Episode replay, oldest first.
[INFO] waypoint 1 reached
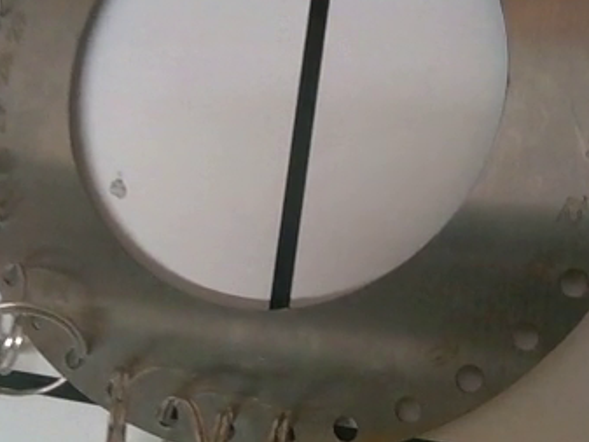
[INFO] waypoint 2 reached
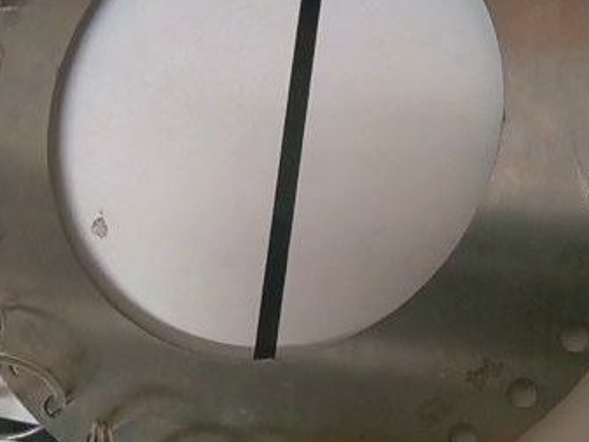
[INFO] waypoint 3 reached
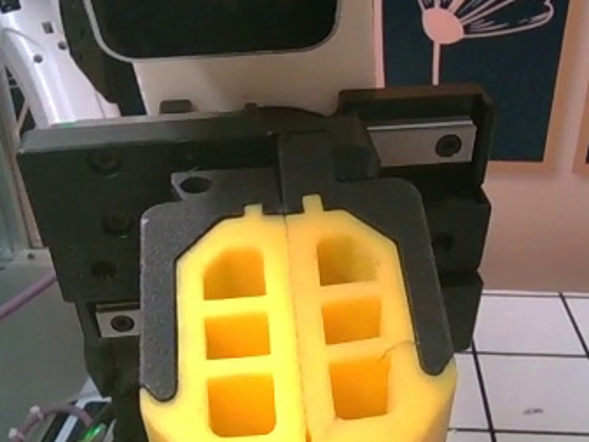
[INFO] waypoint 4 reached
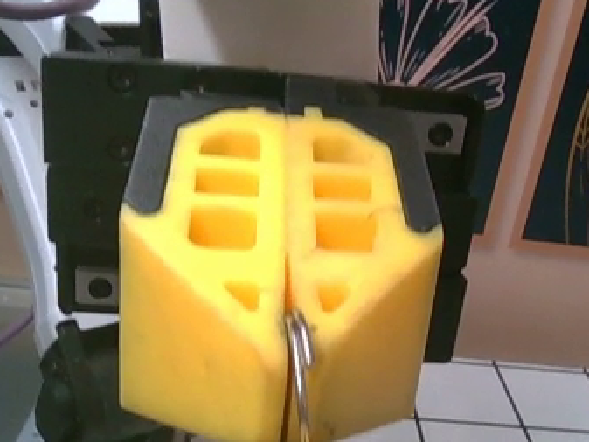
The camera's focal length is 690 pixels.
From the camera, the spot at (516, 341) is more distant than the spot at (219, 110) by 64.7 centimetres.
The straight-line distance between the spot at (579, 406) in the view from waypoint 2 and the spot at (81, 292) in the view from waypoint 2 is 9.0 centimetres.
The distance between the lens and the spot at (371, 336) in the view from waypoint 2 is 11.3 centimetres.
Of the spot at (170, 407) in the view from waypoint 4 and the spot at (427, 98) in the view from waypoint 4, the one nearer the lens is the spot at (170, 407) in the view from waypoint 4.
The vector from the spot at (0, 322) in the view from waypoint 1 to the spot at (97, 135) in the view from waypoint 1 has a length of 4.4 centimetres.
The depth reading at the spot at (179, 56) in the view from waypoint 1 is 14.3 centimetres.
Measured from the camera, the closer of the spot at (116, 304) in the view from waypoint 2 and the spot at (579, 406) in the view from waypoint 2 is the spot at (579, 406) in the view from waypoint 2.
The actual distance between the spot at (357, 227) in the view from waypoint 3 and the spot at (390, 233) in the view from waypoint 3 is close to 0.6 centimetres.
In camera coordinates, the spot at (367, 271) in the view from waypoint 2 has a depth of 11.7 centimetres.
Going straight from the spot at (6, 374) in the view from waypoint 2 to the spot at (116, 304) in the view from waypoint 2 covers 2.7 centimetres.
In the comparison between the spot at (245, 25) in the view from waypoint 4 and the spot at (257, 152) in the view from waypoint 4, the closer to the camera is the spot at (257, 152) in the view from waypoint 4.
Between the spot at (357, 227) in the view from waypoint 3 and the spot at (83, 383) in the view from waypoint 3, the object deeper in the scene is the spot at (83, 383) in the view from waypoint 3.
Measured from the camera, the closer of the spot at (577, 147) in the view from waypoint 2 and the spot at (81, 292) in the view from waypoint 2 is the spot at (577, 147) in the view from waypoint 2.
